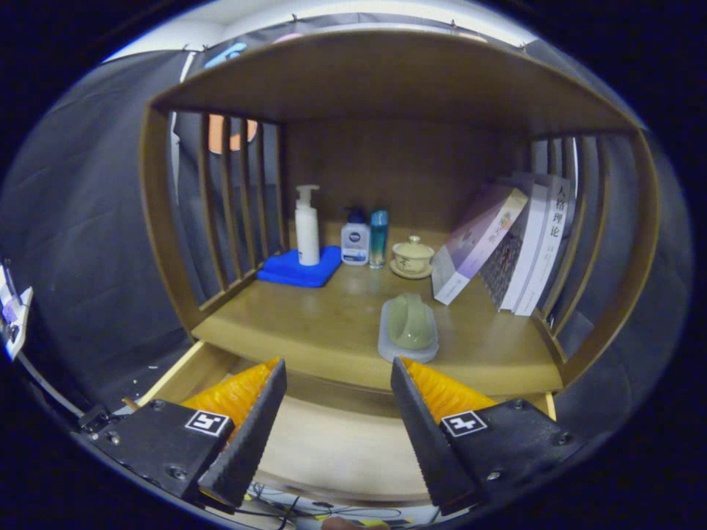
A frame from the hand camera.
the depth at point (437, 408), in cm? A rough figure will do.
about 8 centimetres

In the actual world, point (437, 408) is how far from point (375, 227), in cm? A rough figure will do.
about 41 centimetres

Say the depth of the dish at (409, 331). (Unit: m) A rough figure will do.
about 0.26 metres

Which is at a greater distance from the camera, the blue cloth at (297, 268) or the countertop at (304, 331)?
the blue cloth

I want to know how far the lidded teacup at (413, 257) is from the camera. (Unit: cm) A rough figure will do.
about 43 centimetres

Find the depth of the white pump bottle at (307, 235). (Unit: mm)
about 462 millimetres

